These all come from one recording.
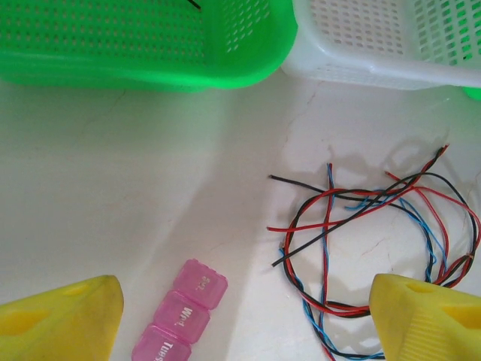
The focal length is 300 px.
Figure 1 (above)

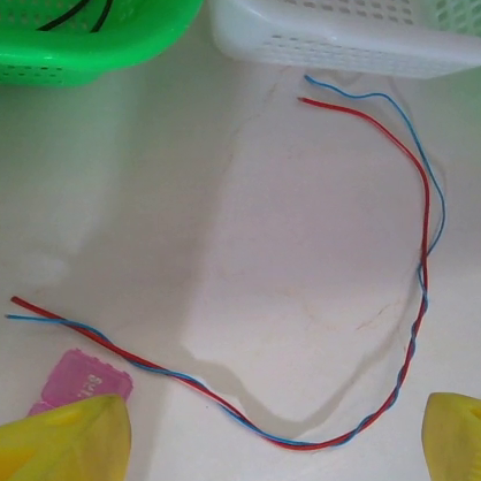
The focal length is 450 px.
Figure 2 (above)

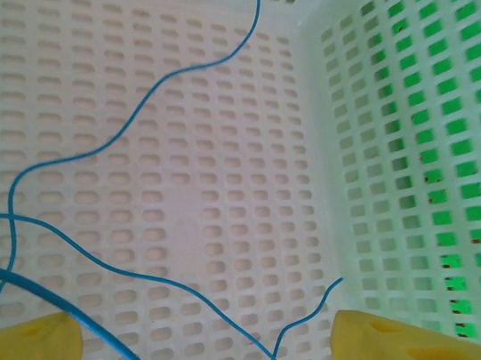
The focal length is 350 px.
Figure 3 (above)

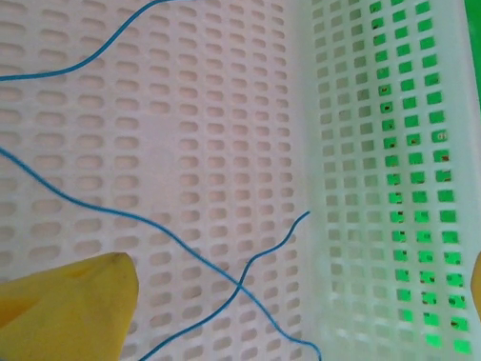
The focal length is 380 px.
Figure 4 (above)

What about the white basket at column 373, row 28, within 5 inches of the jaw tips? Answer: no
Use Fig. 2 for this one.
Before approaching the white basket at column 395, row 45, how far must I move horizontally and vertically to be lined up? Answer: right 2.5 inches, up 2.6 inches
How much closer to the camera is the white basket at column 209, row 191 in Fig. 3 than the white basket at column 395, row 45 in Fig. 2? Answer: 2.0 inches
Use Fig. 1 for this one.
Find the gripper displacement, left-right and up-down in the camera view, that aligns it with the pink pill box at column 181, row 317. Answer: left 1.9 inches, down 4.9 inches
